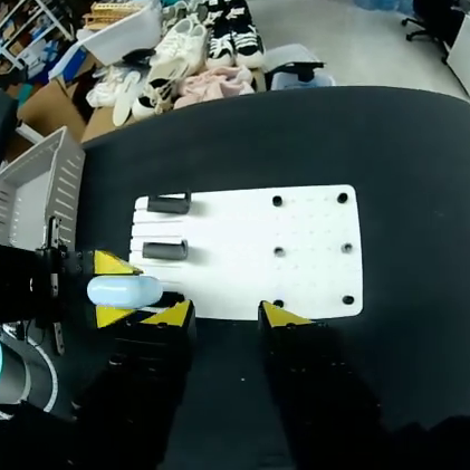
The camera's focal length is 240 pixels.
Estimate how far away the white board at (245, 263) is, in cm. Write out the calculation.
Physical span ≈ 15.7 cm
Edge pixels: (243, 191), (248, 319)
Span in pixels = √((248 - 243)² + (319 - 191)²) = 128 px
Depth = focal length × physical span / span in pixels = 240 × 15.7 / 128 = 29.4 cm
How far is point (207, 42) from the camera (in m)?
0.714
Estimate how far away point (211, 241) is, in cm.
28.8
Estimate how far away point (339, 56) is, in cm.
128.4
